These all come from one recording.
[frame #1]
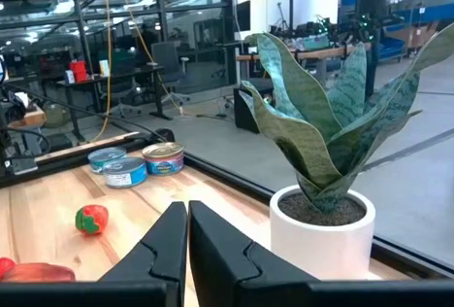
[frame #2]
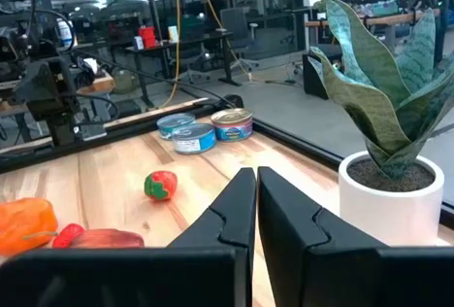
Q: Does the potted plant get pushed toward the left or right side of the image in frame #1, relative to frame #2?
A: Left.
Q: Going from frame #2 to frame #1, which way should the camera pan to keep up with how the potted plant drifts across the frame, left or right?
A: Left.
